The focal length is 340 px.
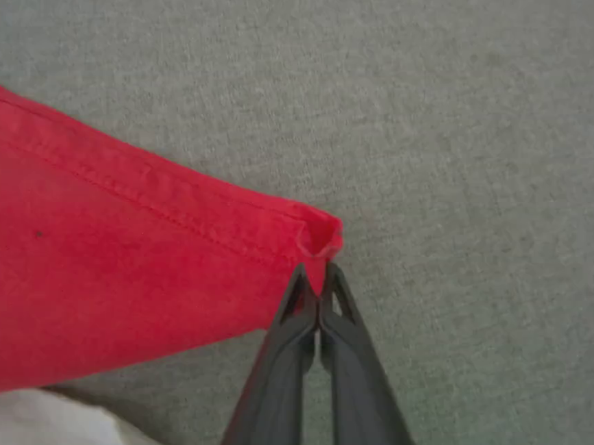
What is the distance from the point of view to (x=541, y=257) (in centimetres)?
13.2

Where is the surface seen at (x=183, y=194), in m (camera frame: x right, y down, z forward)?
(-0.045, -0.011, 0.137)

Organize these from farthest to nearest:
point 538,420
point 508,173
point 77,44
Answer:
point 77,44 > point 508,173 > point 538,420

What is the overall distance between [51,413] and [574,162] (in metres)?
0.231

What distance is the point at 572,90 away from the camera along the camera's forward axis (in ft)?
0.513

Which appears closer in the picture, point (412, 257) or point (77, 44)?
point (412, 257)

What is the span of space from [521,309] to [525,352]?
16 mm

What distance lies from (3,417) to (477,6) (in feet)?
0.907

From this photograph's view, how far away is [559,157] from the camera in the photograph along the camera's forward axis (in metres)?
0.145

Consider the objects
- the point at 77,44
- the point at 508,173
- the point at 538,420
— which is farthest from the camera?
the point at 77,44

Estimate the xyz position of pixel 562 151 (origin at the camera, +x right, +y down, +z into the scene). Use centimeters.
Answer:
(12.0, -3.2, 14.6)

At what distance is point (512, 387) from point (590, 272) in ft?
0.193

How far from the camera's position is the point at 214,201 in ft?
0.445

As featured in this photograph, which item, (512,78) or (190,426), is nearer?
(190,426)

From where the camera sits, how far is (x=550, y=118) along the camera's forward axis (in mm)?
151

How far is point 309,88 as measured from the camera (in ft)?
0.508

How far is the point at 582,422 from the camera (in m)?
0.116

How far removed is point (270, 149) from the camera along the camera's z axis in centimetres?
14.5

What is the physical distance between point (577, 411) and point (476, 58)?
0.523 ft

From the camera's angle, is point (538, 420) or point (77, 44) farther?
point (77, 44)

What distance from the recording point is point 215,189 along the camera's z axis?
5.40 inches

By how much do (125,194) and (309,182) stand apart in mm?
73

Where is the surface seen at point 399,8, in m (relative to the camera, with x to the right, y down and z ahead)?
(0.053, -0.111, 0.173)
